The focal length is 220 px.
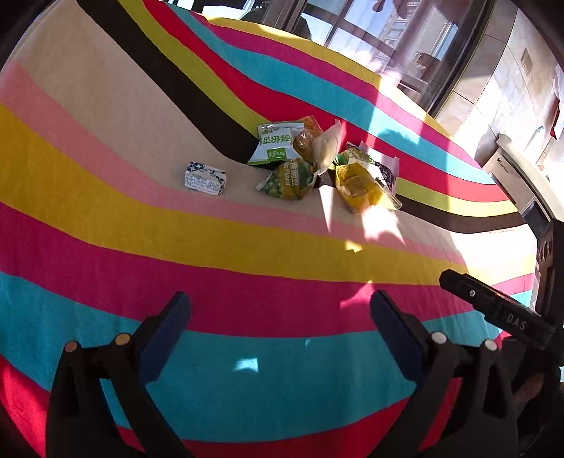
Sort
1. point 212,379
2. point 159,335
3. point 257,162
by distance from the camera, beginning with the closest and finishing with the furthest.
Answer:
1. point 159,335
2. point 212,379
3. point 257,162

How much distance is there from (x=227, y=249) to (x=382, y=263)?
5.91 inches

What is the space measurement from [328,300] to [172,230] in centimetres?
12.3

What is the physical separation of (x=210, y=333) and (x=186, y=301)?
0.02m

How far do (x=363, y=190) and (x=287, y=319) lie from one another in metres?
0.15

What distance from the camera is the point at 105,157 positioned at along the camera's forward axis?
108mm

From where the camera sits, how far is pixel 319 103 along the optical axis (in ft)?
0.99

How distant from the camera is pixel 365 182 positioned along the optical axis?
212 mm

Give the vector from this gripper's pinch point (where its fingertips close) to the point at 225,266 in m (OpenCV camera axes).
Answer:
(-0.037, -0.012, 0.009)

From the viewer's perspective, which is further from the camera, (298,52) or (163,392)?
(298,52)

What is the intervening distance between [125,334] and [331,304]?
13.2cm

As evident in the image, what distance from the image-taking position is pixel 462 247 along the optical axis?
32.5cm

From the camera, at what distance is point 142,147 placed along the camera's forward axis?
133 millimetres

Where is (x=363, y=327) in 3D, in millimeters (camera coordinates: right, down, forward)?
(62, 72, 145)

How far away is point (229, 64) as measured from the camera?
0.756ft

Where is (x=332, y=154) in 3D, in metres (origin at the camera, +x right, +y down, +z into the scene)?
(0.064, -0.096, 0.251)

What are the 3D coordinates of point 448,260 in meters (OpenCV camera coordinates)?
(0.264, 0.045, 0.266)

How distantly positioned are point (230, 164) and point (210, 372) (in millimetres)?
186

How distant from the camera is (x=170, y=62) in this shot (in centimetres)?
13.0

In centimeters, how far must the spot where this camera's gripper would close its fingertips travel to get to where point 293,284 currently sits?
2.1

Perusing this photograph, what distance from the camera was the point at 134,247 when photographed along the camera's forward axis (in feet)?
0.40

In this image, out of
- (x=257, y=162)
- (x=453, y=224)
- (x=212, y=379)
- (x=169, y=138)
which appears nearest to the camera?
(x=212, y=379)

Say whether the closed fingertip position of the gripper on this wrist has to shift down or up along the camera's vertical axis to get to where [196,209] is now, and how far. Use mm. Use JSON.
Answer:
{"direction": "up", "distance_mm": 53}

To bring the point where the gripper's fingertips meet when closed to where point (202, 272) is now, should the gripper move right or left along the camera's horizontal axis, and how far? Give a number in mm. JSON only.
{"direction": "left", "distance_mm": 50}

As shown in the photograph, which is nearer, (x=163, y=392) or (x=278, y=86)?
(x=163, y=392)

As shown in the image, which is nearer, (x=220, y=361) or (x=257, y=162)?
(x=220, y=361)

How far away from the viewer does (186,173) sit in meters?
0.16
